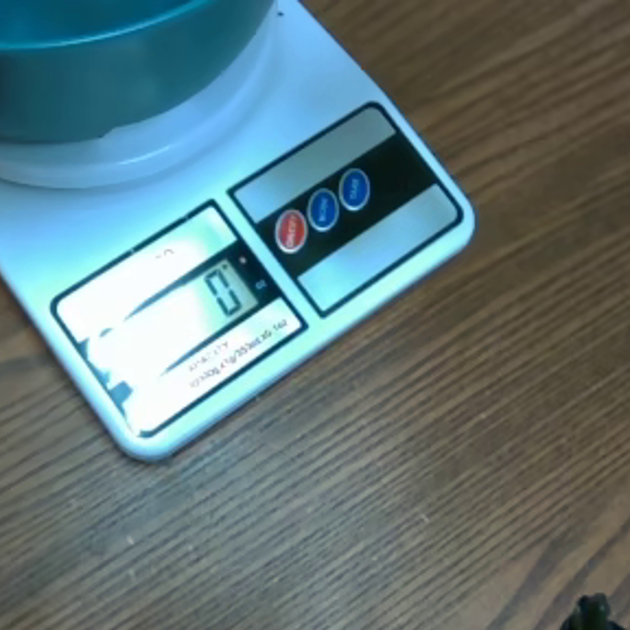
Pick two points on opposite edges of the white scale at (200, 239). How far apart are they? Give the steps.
Actual span ≈ 15.0 cm
Edge pixels: (11, 285), (344, 51)
Span in pixels = √((344 − 11)² + (285 − 51)²) = 407 px
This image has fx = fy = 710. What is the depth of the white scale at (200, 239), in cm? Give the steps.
Distance = focal length × actual span ÷ span in pixels = 710 × 15.0 ÷ 407 = 26.2 cm
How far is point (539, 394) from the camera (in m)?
0.252
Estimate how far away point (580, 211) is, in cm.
27.5
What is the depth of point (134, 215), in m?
0.241
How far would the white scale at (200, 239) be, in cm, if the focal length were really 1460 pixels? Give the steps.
Distance = focal length × actual span ÷ span in pixels = 1460 × 15.0 ÷ 407 = 53.8 cm
